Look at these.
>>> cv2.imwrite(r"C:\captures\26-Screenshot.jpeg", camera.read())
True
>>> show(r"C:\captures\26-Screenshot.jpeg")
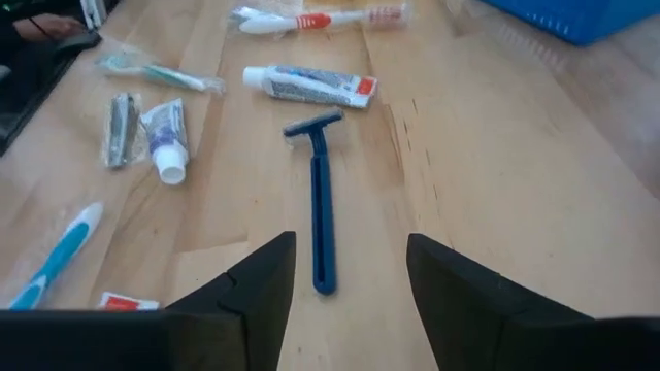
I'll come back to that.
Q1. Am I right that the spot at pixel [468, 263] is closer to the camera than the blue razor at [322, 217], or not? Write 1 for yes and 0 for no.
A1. 1

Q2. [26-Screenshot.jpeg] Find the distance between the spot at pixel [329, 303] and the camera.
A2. approx. 157 mm

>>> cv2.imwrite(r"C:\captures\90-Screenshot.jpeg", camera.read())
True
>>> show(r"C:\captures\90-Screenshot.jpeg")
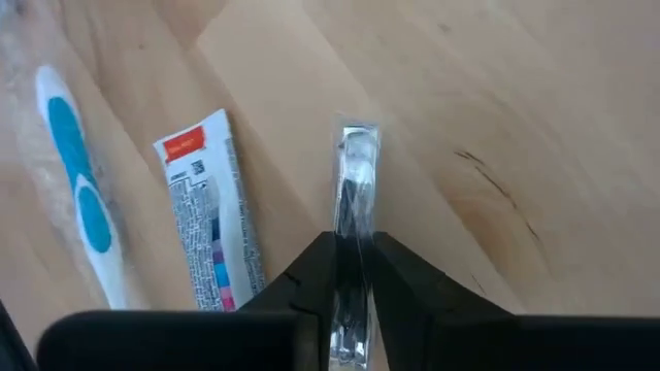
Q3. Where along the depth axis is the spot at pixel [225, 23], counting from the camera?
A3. approx. 122 mm

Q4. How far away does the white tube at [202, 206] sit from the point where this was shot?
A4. approx. 122 mm

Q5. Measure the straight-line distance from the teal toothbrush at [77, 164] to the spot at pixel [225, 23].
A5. approx. 92 mm

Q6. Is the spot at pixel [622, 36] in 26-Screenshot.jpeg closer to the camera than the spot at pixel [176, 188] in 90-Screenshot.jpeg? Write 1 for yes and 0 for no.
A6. 0

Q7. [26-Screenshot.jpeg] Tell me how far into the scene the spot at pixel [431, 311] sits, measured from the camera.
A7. approx. 87 mm

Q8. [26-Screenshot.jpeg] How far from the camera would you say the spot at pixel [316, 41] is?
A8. approx. 308 mm

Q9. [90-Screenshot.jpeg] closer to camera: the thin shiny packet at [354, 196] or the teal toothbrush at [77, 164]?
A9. the thin shiny packet

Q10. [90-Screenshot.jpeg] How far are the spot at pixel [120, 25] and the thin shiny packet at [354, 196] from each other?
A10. approx. 123 mm

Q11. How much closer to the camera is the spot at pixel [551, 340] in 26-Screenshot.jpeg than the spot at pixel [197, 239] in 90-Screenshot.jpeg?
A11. 74 mm

